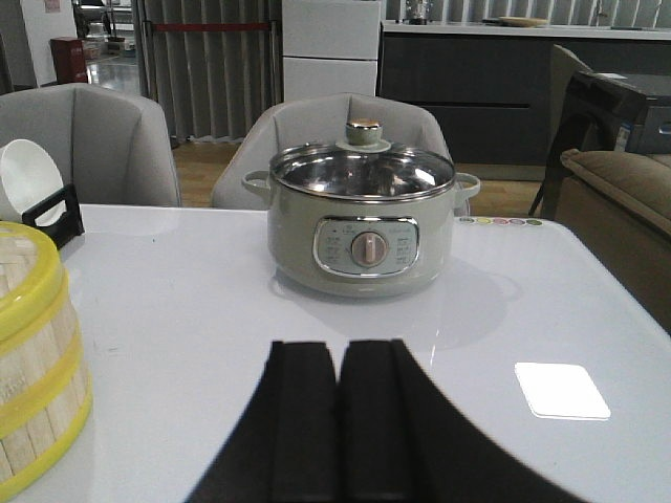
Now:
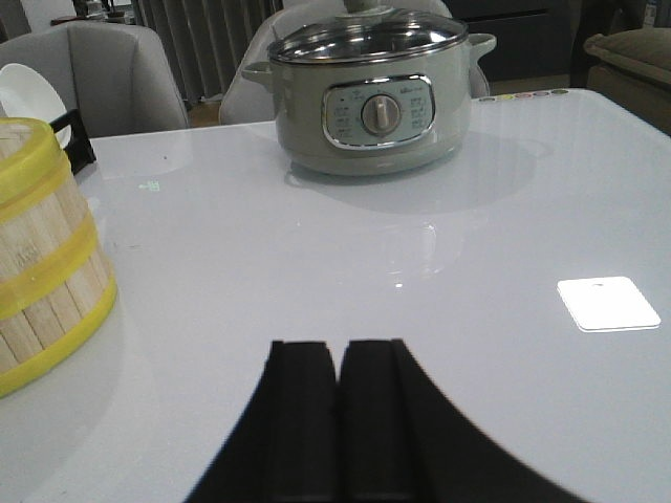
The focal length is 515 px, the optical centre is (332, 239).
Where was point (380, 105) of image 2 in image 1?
[369, 241]
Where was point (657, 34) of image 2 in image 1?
[628, 159]
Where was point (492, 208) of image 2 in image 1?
[462, 353]
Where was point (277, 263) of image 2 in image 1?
hidden
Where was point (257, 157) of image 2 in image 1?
[244, 254]
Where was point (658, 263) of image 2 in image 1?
[609, 445]
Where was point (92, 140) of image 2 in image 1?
[83, 208]
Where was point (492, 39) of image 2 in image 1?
[477, 184]
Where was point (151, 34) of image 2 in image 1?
[156, 108]
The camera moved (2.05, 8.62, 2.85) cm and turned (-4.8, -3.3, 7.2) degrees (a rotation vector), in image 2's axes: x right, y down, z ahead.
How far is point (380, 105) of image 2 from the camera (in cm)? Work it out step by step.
In image 1: (369, 241)
Lens distortion: small
Corrected for the turn = (369, 241) rotated by (4.8, 3.3, -7.2) degrees = (396, 191)
Disparity in y = 191 - 105 = 86 px
Pixels from centre = 191 - 239 = -48 px
Depth = (focal length * move down - pixels from centre * move ahead) / disparity = (515 * 8.62 - (-48) * 2.85) / 86 = (4439.3 - (-136.8)) / 86 = 4576.1 / 86 = 53.2 cm
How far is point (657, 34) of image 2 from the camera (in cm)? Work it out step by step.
In image 1: (628, 159)
Lens distortion: small
Corrected for the turn = (628, 159) rotated by (4.8, 3.3, -7.2) degrees = (659, 70)
Disparity in y = 70 - 34 = 36 px
Pixels from centre = 70 - 239 = -169 px
Depth = (focal length * move down - pixels from centre * move ahead) / disparity = (515 * 8.62 - (-169) * 2.85) / 36 = (4439.3 - (-481.65)) / 36 = 4920.95 / 36 = 136.7 cm
